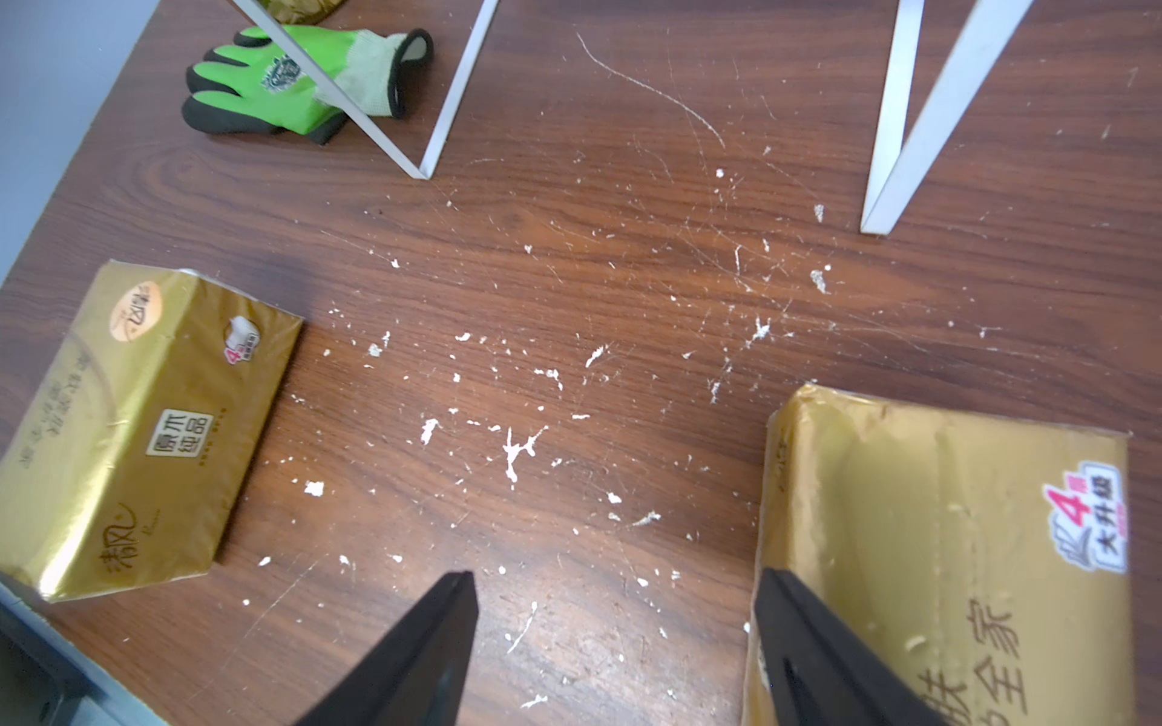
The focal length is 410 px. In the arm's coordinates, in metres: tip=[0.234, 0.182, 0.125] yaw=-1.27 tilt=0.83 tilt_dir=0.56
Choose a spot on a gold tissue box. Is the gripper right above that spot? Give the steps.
Gold tissue box: at (127, 460)
Spot straight below the gripper: (671, 555)
Offset right in the image ≈ -0.271 m
Offset up in the image ≈ 0.039 m
Image right, in the arm's axes = (cos(yaw), sin(yaw)) = (cos(-1.27), sin(-1.27)) = (0.296, -0.955)
Image up, in the arm's axes = (-sin(yaw), cos(yaw)) = (0.955, 0.296)
Move = offset right · image right + offset up · image up = -0.271 · (0.296, -0.955) + 0.039 · (0.955, 0.296) = (-0.043, 0.270) m
Target = tip + move = (0.234, 0.182) + (-0.043, 0.270) = (0.191, 0.452) m
Distance to move = √((-0.043)² + 0.270²) = 0.273 m
Lined up (within 0.02 m)? 0.273 ≥ 0.02, so no
